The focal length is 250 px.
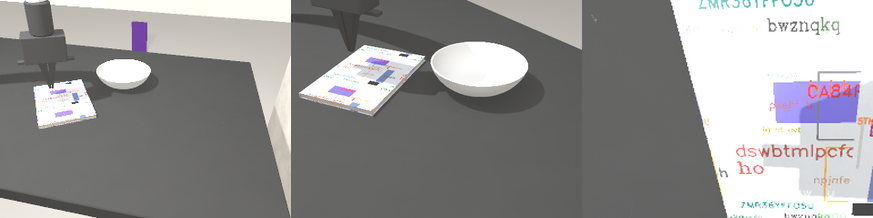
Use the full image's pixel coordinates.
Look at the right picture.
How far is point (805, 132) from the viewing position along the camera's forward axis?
5.12 inches

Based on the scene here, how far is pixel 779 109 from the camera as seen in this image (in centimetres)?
13.0

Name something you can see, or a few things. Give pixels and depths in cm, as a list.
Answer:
- book (833,100): 12.0 cm

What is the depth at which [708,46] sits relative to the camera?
0.131 meters

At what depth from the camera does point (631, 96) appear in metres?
0.165

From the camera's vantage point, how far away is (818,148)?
0.131 metres

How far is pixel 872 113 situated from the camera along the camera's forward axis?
0.378ft
